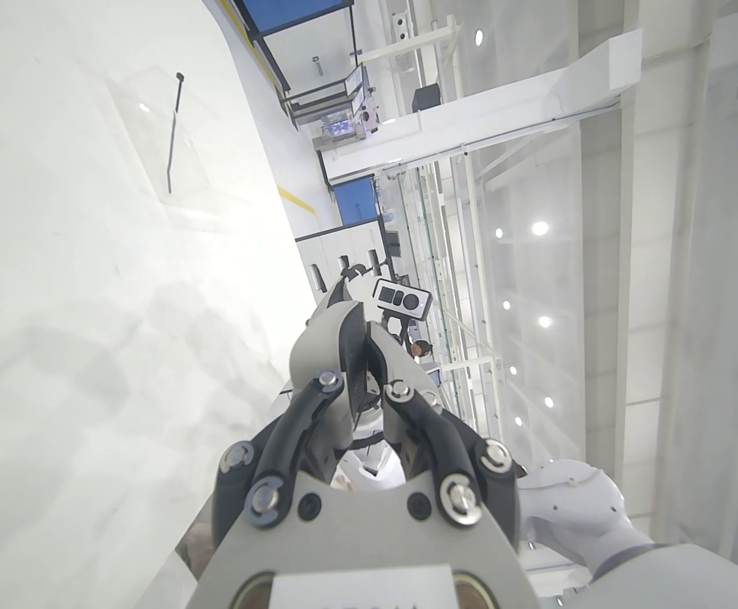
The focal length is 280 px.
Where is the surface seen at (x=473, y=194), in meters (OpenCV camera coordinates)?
(1.730, -2.054, 4.163)

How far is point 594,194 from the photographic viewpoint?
2.529 metres

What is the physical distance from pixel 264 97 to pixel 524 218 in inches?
127.66

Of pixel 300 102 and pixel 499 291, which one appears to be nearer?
pixel 300 102

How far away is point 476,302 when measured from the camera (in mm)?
4815

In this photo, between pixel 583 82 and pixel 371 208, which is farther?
pixel 371 208

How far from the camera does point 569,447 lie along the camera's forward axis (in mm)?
3593

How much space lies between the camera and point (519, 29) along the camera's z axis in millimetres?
2657

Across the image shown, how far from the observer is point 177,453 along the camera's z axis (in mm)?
197

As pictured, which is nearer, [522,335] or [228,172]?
[228,172]

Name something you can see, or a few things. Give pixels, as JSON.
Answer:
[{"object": "clear flat tray", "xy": [132, 120]}]

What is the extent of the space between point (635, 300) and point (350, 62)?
364.9 cm

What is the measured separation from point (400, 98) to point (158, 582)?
17.149 feet

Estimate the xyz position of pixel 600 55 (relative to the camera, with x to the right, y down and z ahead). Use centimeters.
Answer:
(176.9, -201.7, 184.4)

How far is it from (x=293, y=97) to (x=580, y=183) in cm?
317.9

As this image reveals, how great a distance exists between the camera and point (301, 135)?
3348 mm

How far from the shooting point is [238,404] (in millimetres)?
278

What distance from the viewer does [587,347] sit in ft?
10.005
